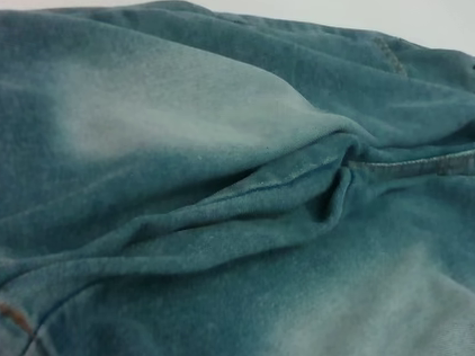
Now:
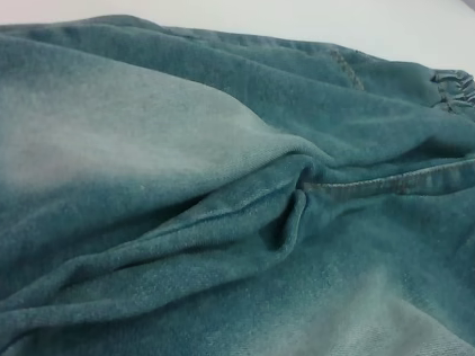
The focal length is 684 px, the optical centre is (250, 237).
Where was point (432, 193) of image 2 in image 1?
[474, 174]
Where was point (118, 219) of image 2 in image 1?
[177, 186]
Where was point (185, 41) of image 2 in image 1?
[235, 25]
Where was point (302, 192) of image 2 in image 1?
[347, 169]
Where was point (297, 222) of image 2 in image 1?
[342, 197]
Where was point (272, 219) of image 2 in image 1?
[319, 192]
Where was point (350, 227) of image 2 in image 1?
[392, 204]
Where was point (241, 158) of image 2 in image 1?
[290, 134]
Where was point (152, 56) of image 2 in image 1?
[205, 39]
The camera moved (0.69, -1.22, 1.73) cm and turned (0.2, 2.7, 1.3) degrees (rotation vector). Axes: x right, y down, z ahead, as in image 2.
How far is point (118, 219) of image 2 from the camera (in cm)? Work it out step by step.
Same point in image 1: (177, 186)
Lens distortion: small
Without the rotation = (177, 186) rotated by (-0.2, -2.7, -1.3) degrees = (143, 190)
Shift in y = 190 − 219 = -29 px
Pixels from centre = 190 − 237 = -47 px
Depth = (focal length × move down − pixels from centre × move ahead) ÷ shift = (684 × (-1.22) − (-47) × 1.73) ÷ (-29) = (-834.48 − (-81.31)) ÷ (-29) = -753.17 ÷ (-29) = 26.0 cm
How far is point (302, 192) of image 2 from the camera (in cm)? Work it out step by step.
Same point in image 1: (347, 169)
Lens distortion: small
Without the rotation = (347, 169) rotated by (-0.2, -2.7, -1.3) degrees = (313, 170)
Shift in y = 170 − 192 = -22 px
Pixels from centre = 170 − 237 = -67 px
Depth = (focal length × move down − pixels from centre × move ahead) ÷ shift = (684 × (-1.22) − (-67) × 1.73) ÷ (-22) = (-834.48 − (-115.91)) ÷ (-22) = -718.57 ÷ (-22) = 32.7 cm
